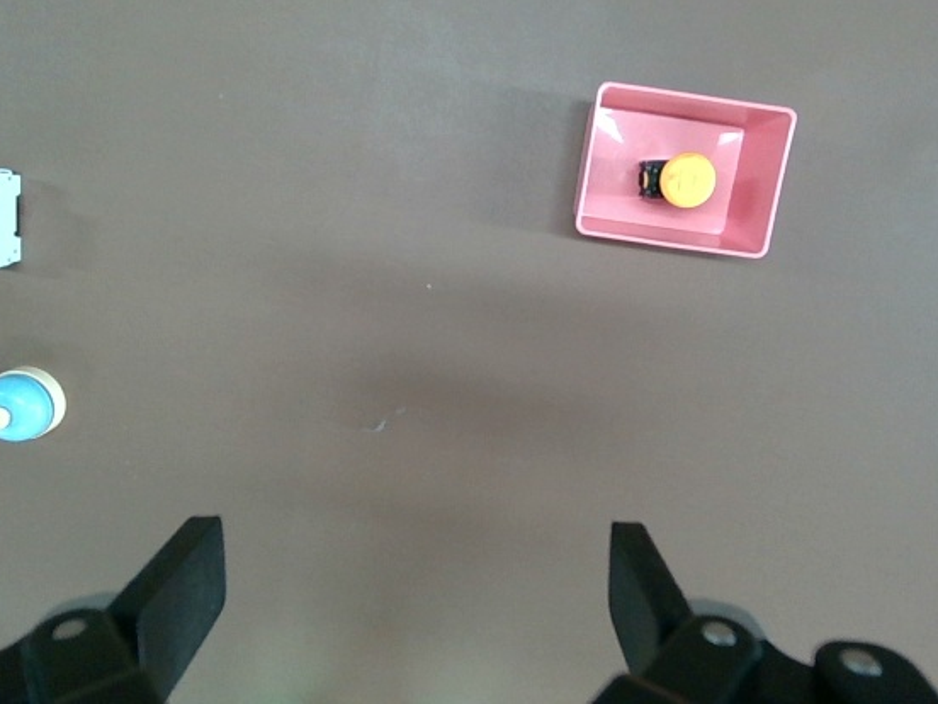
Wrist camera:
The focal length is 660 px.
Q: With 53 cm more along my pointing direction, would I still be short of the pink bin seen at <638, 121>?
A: No.
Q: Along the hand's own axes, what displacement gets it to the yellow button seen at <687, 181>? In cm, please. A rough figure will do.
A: Right 17 cm, up 11 cm, forward 31 cm.
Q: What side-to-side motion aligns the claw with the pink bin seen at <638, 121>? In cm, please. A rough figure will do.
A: Right 15 cm.
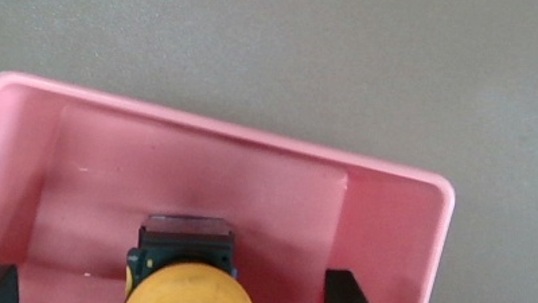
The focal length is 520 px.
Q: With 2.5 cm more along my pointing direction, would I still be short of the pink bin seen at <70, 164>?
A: Yes.
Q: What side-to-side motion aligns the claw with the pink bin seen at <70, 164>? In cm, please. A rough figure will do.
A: Left 5 cm.
